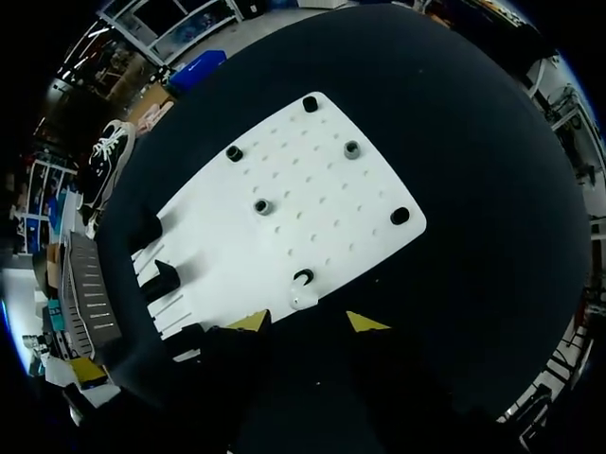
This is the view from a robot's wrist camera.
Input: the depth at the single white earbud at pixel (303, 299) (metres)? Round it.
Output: The depth is 0.11 metres.
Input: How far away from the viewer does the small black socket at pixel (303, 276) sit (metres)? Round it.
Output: Around 0.13 metres.
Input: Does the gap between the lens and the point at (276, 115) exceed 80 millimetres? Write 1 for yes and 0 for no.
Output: 1
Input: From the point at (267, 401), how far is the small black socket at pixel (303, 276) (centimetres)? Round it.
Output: About 15 centimetres, straight-line.
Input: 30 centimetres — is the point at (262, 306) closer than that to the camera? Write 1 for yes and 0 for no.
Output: 1
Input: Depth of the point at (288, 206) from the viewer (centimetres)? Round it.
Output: It's 15 centimetres away.
